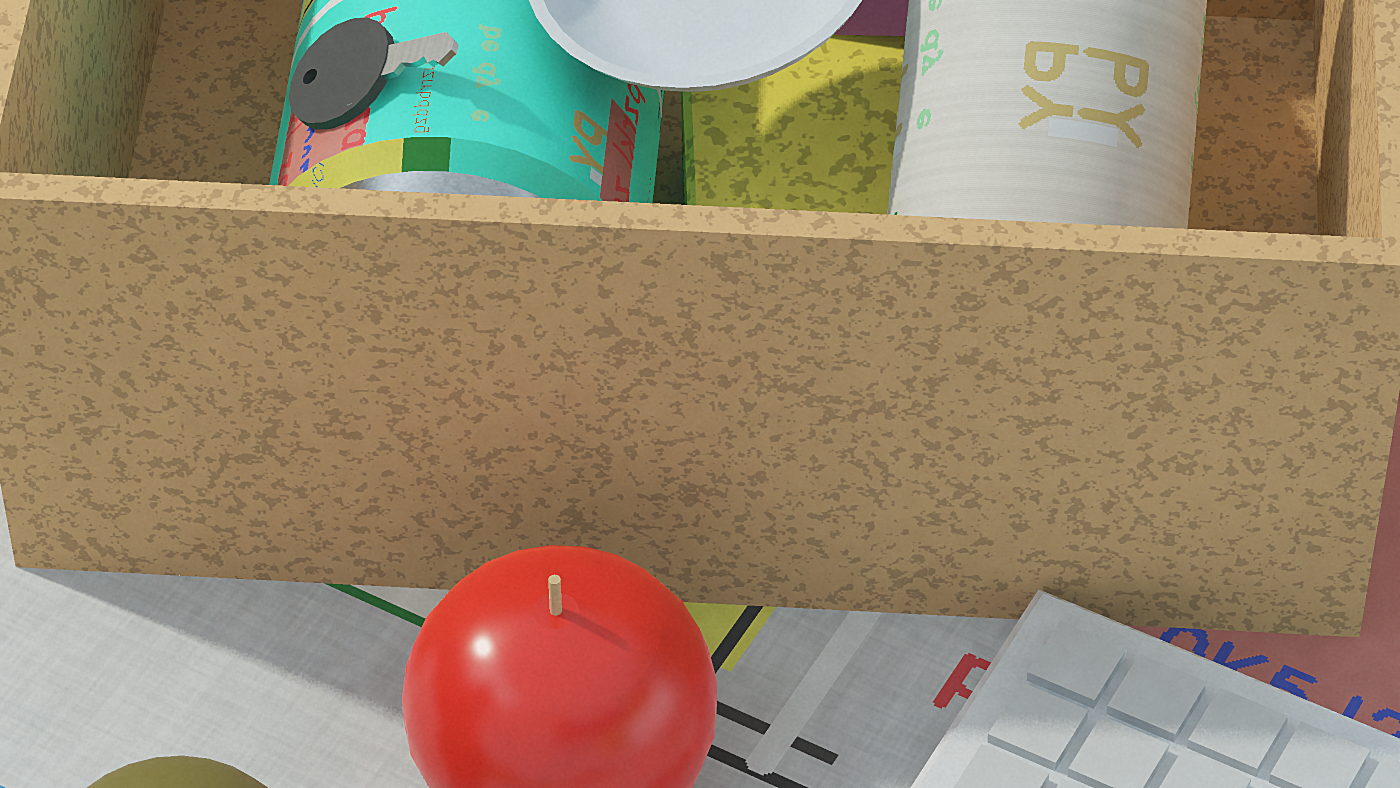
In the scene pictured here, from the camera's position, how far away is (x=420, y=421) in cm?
98.7

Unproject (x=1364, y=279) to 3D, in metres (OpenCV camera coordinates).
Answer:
(0.134, -0.023, 0.933)

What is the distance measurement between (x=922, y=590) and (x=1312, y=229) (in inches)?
5.90

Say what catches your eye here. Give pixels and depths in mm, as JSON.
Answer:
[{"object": "key", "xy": [356, 69], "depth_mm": 1012}]

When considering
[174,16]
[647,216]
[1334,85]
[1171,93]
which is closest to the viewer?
[647,216]

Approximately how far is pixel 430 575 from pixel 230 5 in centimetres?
19.4

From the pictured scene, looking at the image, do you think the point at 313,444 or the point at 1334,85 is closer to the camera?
the point at 313,444

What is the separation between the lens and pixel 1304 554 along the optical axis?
39.32 inches

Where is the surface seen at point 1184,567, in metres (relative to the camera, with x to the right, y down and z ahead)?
(0.106, 0.038, 1.005)

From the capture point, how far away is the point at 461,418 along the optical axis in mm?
985

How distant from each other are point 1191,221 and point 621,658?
22.6 centimetres

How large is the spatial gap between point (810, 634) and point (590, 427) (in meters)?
0.075

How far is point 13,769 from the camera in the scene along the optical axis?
0.997 m

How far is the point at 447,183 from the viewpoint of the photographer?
0.993 meters

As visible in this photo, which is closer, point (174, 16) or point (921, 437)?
point (921, 437)

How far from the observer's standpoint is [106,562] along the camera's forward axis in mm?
1030

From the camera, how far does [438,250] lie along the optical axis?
946 millimetres

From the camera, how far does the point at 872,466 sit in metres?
0.987
